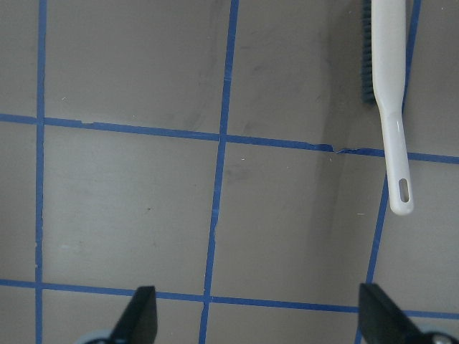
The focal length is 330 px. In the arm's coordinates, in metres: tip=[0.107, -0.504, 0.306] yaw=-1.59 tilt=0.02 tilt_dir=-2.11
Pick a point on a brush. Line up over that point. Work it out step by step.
Brush: pixel (383, 16)
Going straight down, the gripper lands at: (236, 190)
Gap right in the image: about 0.173 m
Gap up in the image: about 0.211 m
Image right, in the arm's axes = (cos(yaw), sin(yaw)) = (cos(-1.59), sin(-1.59)) = (-0.019, -1.000)
Image up, in the arm's axes = (-sin(yaw), cos(yaw)) = (1.000, -0.019)
Move = gap right * image right + gap up * image up = 0.173 * (-0.019, -1.000) + 0.211 * (1.000, -0.019) = (0.208, -0.177) m
New position = tip + move = (0.107, -0.504) + (0.208, -0.177) = (0.315, -0.681) m
Distance to move = sqrt(0.208^2 + (-0.177)^2) = 0.273 m
Lined up before moving (within 0.02 m)? 0.273 >= 0.02, so no
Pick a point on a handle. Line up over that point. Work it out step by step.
Handle: pixel (399, 179)
Going straight down, the gripper lands at: (236, 190)
Gap right in the image: about 0.188 m
Gap up in the image: about 0.022 m
Image right, in the arm's axes = (cos(yaw), sin(yaw)) = (cos(-1.59), sin(-1.59)) = (-0.019, -1.000)
Image up, in the arm's axes = (-sin(yaw), cos(yaw)) = (1.000, -0.019)
Move = gap right * image right + gap up * image up = 0.188 * (-0.019, -1.000) + 0.022 * (1.000, -0.019) = (0.018, -0.188) m
New position = tip + move = (0.107, -0.504) + (0.018, -0.188) = (0.125, -0.692) m
Distance to move = sqrt(0.018^2 + (-0.188)^2) = 0.189 m
Lined up before moving (within 0.02 m)? 0.189 >= 0.02, so no
